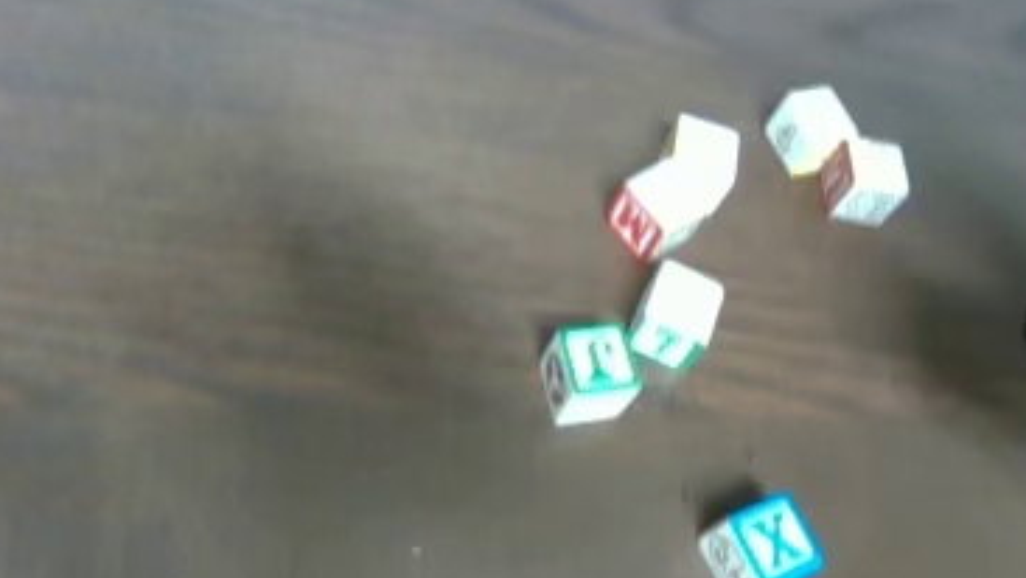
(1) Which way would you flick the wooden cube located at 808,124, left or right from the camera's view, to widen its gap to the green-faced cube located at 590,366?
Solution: Right
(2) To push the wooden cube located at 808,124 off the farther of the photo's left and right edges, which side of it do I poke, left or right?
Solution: Right
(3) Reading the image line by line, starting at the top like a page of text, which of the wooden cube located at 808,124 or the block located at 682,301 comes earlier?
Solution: The wooden cube
